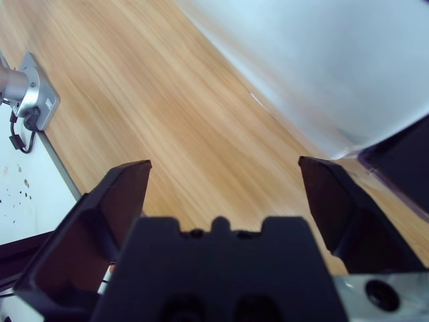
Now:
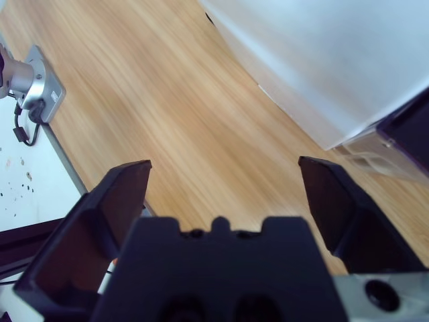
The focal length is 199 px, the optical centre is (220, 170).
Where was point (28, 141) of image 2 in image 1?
[24, 148]
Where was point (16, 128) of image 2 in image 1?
[12, 136]
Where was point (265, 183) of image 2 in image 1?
[258, 191]
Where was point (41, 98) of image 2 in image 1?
[36, 106]
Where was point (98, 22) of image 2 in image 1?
[91, 29]
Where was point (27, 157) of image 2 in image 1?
[24, 165]
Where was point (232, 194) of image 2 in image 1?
[226, 202]
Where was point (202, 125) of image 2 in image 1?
[194, 133]
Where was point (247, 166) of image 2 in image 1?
[240, 173]
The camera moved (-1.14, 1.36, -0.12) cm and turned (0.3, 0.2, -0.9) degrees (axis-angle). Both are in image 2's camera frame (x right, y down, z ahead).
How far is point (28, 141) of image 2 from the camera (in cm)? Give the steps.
In image 1: (24, 148)
Lens distortion: small
Corrected for the turn = (24, 148) rotated by (-0.3, -0.2, 0.9) degrees = (23, 146)
Shift in x = 23 - 28 = -5 px, too small to triangulate
Depth ~ 50.0 cm
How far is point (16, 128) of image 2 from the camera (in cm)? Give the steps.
In image 1: (12, 136)
Lens distortion: too large to triangulate
Depth ~ 47.9 cm
